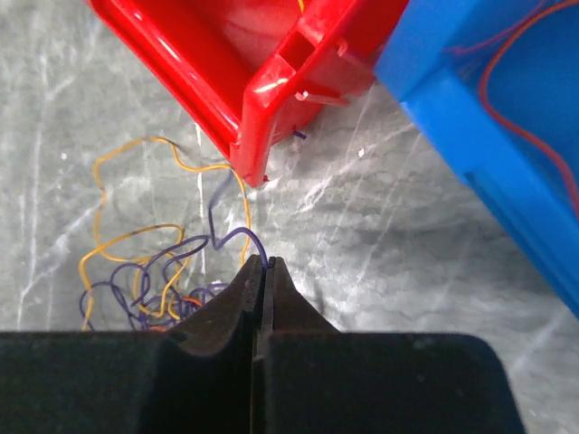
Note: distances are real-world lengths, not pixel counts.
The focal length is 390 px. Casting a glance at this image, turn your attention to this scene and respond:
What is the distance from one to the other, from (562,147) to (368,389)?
0.147 m

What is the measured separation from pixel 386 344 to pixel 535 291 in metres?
0.154

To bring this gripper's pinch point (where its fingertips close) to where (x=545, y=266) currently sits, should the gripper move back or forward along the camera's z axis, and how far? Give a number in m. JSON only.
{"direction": "back", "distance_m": 0.038}

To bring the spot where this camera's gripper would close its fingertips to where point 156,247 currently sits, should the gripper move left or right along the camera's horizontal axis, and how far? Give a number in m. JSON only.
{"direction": "left", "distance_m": 0.068}

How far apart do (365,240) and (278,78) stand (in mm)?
100

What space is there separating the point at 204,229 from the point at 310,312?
0.132 m

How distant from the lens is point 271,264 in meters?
0.131

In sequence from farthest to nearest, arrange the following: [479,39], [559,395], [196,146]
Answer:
[196,146] > [559,395] > [479,39]

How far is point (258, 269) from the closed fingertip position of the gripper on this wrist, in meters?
0.025

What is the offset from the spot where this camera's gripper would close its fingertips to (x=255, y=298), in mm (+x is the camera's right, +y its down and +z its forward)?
(0, 2, -51)

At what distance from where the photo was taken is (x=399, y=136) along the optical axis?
164mm

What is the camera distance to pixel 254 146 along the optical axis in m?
0.121

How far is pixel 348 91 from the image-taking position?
0.138 m

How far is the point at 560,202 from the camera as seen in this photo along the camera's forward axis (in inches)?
3.96

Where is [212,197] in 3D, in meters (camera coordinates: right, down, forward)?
(-0.041, -0.010, 0.204)

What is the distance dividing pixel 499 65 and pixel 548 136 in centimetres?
3.1

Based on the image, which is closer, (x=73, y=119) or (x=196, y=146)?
(x=196, y=146)

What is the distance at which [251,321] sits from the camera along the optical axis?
0.086m

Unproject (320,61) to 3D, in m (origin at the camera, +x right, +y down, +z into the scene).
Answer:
(0.008, -0.038, 0.096)

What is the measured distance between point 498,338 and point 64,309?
266 mm

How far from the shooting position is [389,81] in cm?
10.7

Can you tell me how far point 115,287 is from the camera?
0.246m

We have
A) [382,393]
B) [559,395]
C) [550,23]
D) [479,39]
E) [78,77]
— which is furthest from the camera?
[78,77]

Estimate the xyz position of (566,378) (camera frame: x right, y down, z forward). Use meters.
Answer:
(0.111, 0.065, 0.159)

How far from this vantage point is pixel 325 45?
0.092 meters

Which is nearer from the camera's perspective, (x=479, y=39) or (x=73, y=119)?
(x=479, y=39)
